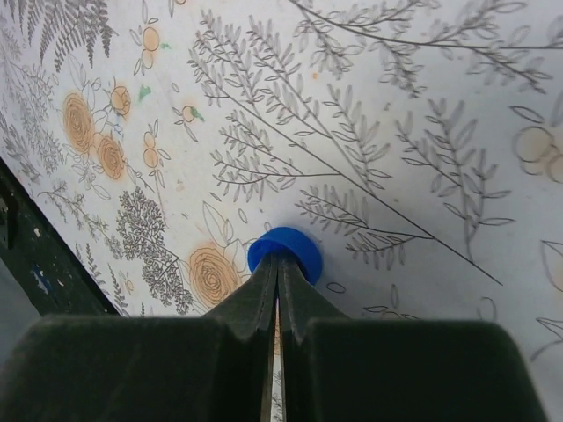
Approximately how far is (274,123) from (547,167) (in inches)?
3.66

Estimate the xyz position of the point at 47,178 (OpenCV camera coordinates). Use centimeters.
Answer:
(-19.2, -3.0, 28.1)

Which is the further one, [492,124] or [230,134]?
[230,134]

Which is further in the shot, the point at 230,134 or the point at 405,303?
the point at 230,134

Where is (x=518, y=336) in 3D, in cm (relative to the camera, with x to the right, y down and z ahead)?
(7.5, 3.9, 10.8)

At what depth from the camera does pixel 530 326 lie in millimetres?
106

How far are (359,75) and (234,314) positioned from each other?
0.088m

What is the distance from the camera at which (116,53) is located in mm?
190

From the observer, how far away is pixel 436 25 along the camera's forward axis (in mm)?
101

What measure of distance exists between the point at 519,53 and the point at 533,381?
9.9 centimetres

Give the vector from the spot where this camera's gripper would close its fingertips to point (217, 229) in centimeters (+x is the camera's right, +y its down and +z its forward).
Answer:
(-3.1, -1.2, 2.8)

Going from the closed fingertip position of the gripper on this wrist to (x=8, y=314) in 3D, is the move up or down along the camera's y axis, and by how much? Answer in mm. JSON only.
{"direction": "down", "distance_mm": 113}

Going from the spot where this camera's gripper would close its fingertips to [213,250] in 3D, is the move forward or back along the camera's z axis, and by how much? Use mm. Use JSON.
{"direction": "forward", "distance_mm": 34}

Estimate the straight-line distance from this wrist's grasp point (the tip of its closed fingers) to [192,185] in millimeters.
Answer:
65

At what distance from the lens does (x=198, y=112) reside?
16.5cm

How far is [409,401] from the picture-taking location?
3.0 cm

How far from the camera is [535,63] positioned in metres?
0.090

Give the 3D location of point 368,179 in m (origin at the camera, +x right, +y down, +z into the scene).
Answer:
(0.031, -0.013, 0.125)

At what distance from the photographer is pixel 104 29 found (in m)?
0.191

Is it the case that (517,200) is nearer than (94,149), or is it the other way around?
(517,200)

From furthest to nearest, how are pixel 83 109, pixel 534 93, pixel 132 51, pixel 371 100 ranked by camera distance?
1. pixel 83 109
2. pixel 132 51
3. pixel 371 100
4. pixel 534 93

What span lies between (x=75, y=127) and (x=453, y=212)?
9.49 inches

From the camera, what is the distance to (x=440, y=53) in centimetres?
10.2

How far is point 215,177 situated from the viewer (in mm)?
168

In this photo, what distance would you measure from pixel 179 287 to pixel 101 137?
0.353ft

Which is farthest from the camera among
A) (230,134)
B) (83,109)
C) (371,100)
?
(83,109)

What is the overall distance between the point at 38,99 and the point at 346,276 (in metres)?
0.265
